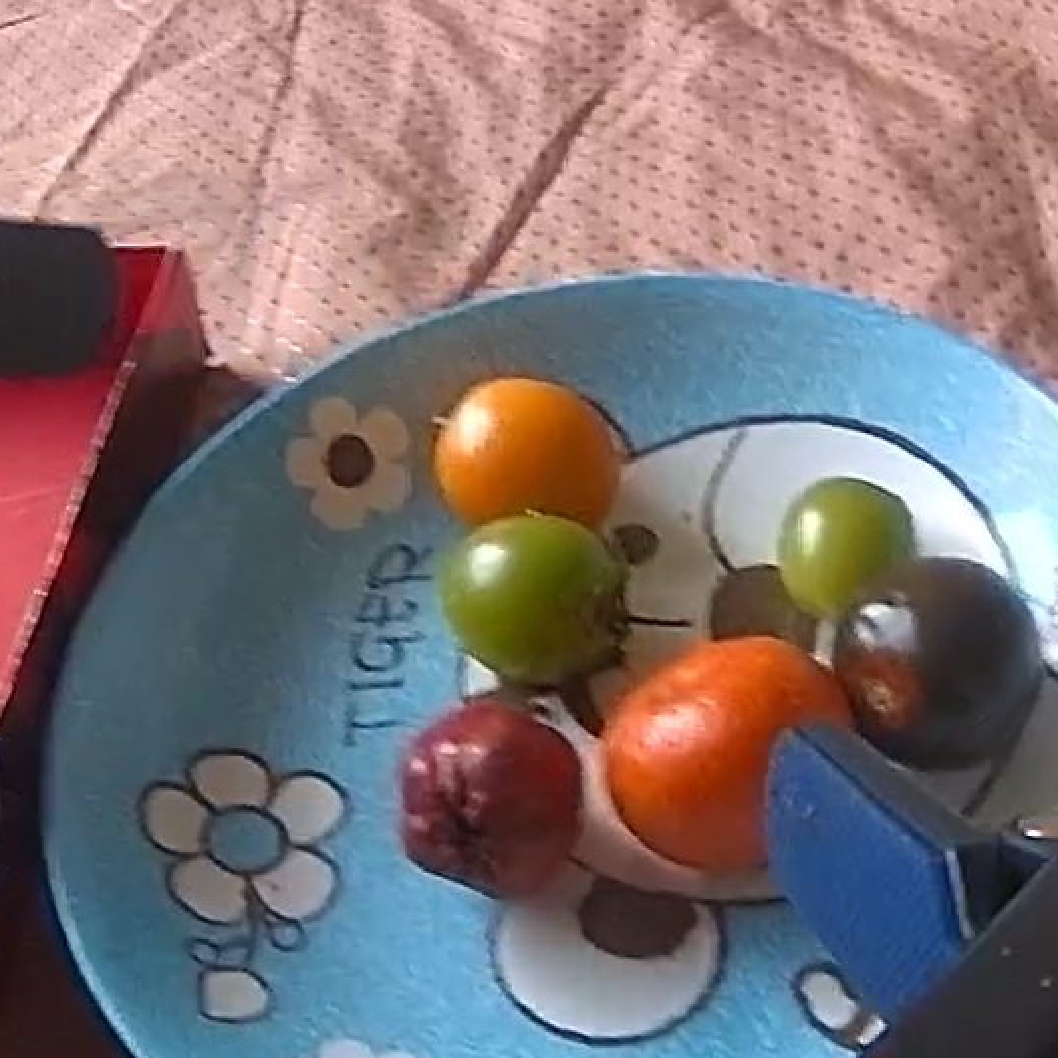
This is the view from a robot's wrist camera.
Input: If the green fruit at x=536, y=608 were nudged slightly to the right from the camera's view, would the green fruit at x=536, y=608 and the orange fruit at x=701, y=725 end up closer together or further apart?
Output: closer together
Input: Nudging the orange fruit at x=701, y=725 so it sits nearer the image's vertical centre line means moving it which way, right or left?
Output: left
Input: If the picture stays fixed, which way must the frame move to put the blue plate at x=314, y=993 in the centre, right or left?
Output: left
